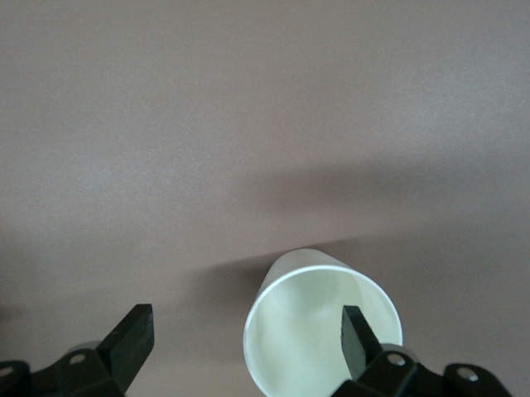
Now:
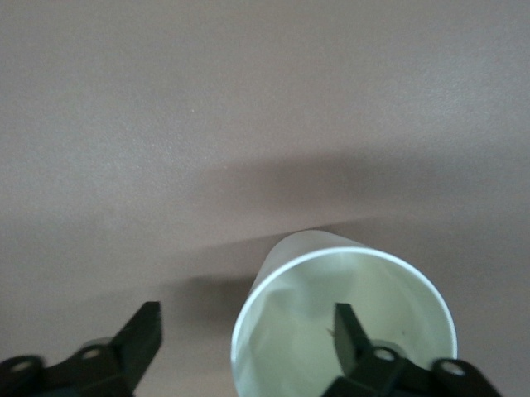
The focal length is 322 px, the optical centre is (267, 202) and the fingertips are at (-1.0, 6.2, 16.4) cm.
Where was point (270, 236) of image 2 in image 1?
[270, 254]
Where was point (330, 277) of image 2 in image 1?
[321, 288]
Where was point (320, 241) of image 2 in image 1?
[312, 258]
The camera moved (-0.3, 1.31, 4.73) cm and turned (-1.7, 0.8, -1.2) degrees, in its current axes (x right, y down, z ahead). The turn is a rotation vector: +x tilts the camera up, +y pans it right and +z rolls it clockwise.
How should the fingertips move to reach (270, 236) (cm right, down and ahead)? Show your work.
In image 1: (270, 254)
Lens distortion: small
Corrected for the turn = (270, 254) rotated by (1.7, -0.8, 1.2) degrees = (265, 244)
Shift in y = 244 - 236 = 8 px, too small to triangulate
Estimated depth ~ 18.8 cm
Right of the camera = (x - centre x) * depth / focal length = (270 - 267) * 18.8 / 322 = 0.2 cm
Down from the camera = (y - centre y) * depth / focal length = (236 - 202) * 18.8 / 322 = 2.0 cm
Offset = (right, down, depth) - fingertips = (0.2, 2.0, 18.8) - (-1.0, 6.2, 16.4) = (1.2, -4.2, 2.4) cm
Between the fingers? no
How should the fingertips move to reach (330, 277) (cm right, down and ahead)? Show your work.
In image 1: (321, 288)
Lens distortion: small
Corrected for the turn = (321, 288) rotated by (1.7, -0.8, 1.2) degrees = (314, 279)
Shift in x = 314 - 330 = -16 px
Pixels from centre = 314 - 267 = 47 px
Depth = (focal length * move right - pixels from centre * move ahead) / shift = (322 * (-0.3) - 47 * 4.73) / (-16) = (-96.6 - 222.31) / (-16) = -318.91 / (-16) = 19.9 cm
Right of the camera = (x - centre x) * depth / focal length = (330 - 267) * 19.9 / 322 = 3.9 cm
Down from the camera = (y - centre y) * depth / focal length = (277 - 202) * 19.9 / 322 = 4.6 cm
Offset = (right, down, depth) - fingertips = (3.9, 4.6, 19.9) - (-1.0, 6.2, 16.4) = (4.9, -1.6, 3.5) cm
Between the fingers? no
